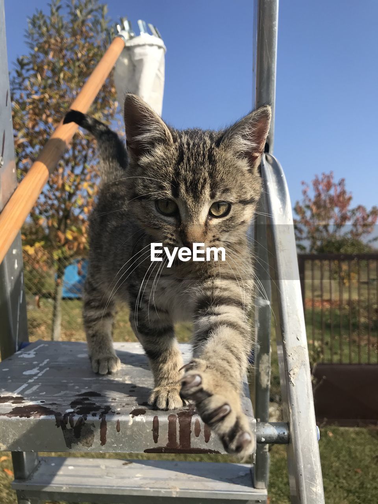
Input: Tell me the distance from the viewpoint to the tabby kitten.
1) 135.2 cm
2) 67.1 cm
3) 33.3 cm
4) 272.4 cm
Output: 3
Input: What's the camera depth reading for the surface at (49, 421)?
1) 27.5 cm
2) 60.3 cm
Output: 1
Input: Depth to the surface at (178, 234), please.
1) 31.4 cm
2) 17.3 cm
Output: 1
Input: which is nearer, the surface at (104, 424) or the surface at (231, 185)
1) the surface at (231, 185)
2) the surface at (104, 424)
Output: 2
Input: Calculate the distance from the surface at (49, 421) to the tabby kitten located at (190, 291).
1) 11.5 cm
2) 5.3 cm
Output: 1
